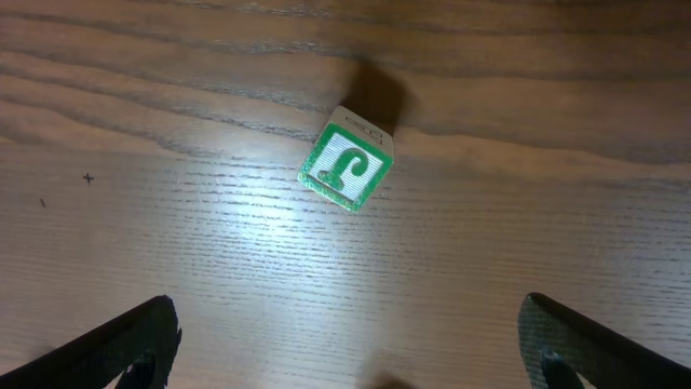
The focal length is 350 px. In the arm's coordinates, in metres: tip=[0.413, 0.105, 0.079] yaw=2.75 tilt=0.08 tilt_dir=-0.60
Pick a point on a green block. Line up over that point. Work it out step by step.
Green block: pixel (346, 165)
Where the gripper would land: (354, 218)
Gap right in the picture ≈ -0.004 m
Gap up in the picture ≈ 0.024 m
Picture right, in the arm's axes = (cos(yaw), sin(yaw)) = (cos(2.75), sin(2.75)) = (-0.924, 0.382)
Picture up, in the arm's axes = (-sin(yaw), cos(yaw)) = (-0.382, -0.924)
Move = gap right × picture right + gap up × picture up = -0.004 × (-0.924, 0.382) + 0.024 × (-0.382, -0.924) = (-0.005, -0.024) m
Target = tip + move = (0.413, 0.105) + (-0.005, -0.024) = (0.408, 0.081) m
Distance to move = √((-0.005)² + (-0.024)²) = 0.025 m
Already lined up (within 0.02 m)? 0.025 ≥ 0.02, so no
